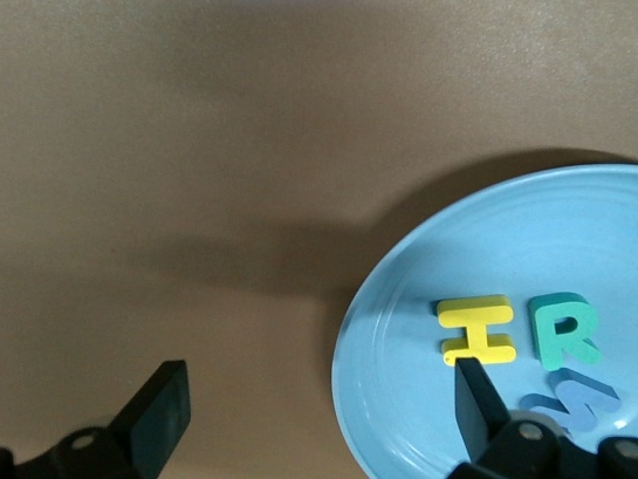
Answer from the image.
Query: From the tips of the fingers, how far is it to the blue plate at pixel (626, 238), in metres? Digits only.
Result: 0.131
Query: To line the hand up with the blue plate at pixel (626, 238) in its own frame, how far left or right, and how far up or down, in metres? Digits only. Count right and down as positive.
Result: (0.122, -0.042)
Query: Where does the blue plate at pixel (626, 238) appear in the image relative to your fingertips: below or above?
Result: above
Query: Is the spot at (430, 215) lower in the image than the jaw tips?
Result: no
